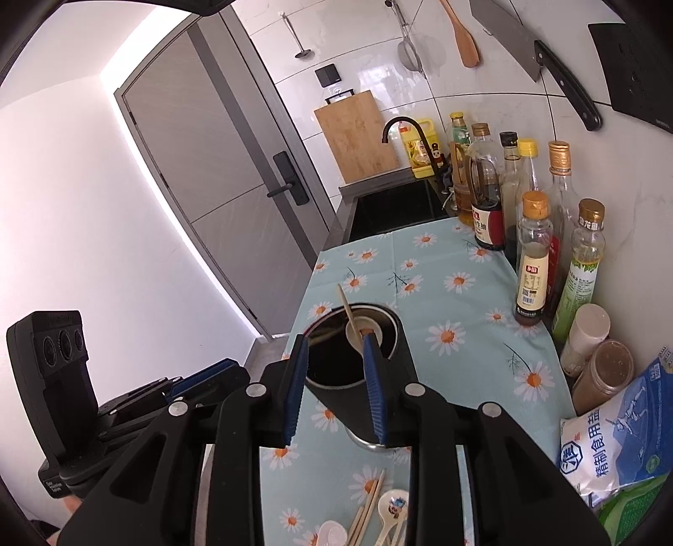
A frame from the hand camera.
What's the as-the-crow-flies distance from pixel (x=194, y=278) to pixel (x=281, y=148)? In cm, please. 99.4 cm
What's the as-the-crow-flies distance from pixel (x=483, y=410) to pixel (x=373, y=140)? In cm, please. 109.0 cm
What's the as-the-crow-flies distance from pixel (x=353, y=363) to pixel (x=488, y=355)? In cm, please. 20.1 cm
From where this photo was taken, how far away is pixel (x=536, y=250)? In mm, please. 247 mm
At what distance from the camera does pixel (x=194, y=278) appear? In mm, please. 1507 mm
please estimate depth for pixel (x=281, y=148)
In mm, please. 1065 mm
